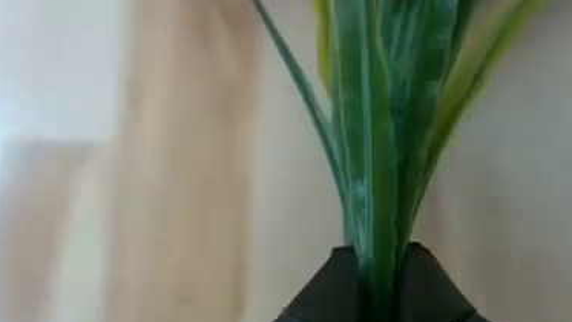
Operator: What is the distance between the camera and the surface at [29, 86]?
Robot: 16.3 cm.
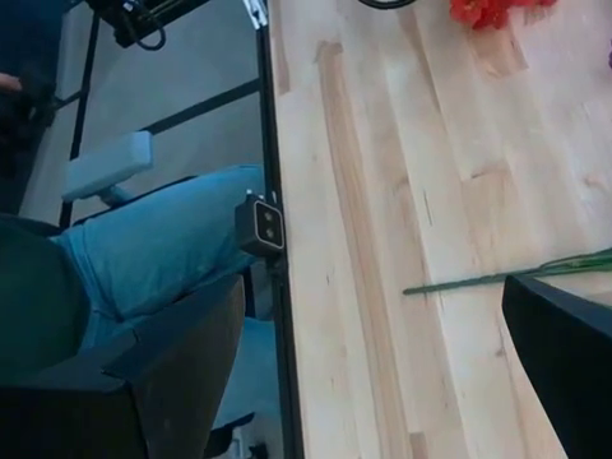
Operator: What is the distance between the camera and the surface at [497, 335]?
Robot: 31.7 cm.
